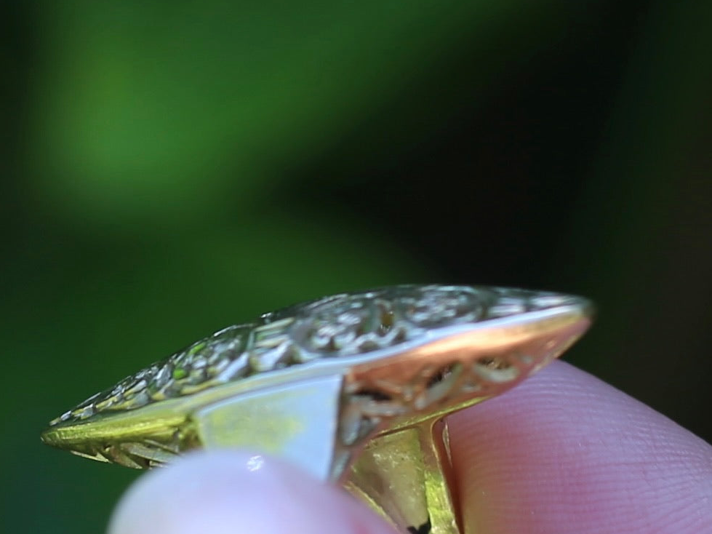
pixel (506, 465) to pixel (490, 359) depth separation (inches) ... 1.0
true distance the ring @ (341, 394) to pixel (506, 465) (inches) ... 1.2
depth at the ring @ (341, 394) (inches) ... 2.3
